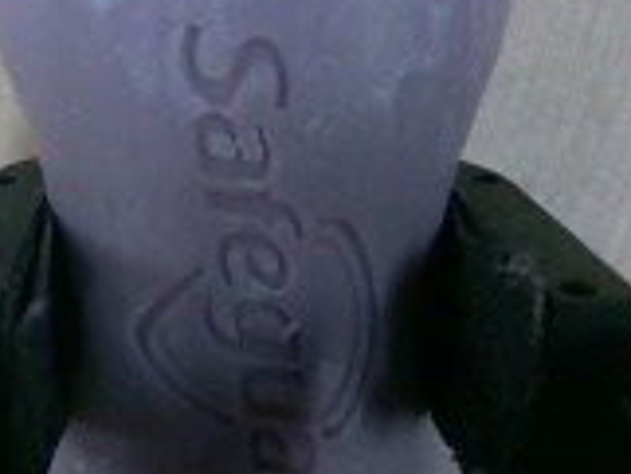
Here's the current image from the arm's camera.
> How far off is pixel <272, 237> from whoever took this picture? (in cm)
6.9
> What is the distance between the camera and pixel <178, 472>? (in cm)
7.6
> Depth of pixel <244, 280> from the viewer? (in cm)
7.0
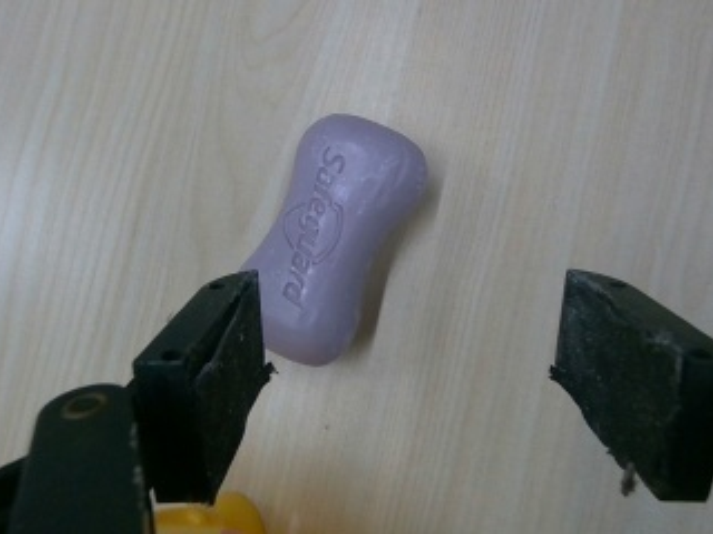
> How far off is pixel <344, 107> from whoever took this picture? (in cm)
20.8
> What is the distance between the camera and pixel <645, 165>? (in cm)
17.9
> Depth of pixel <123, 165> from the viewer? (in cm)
23.0
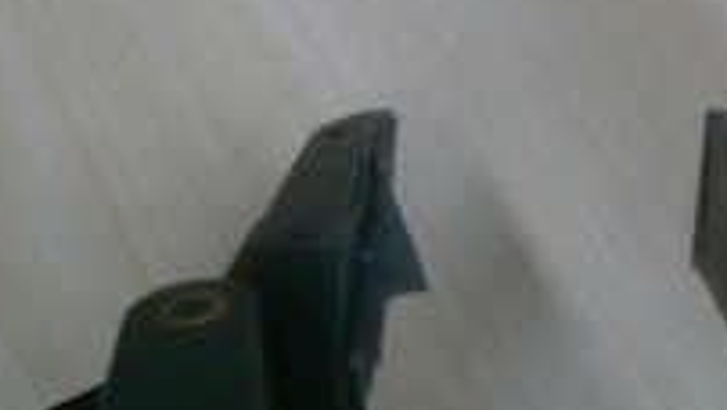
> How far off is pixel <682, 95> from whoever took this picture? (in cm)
15.3
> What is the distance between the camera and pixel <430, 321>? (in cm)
14.5
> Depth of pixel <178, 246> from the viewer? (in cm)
14.3
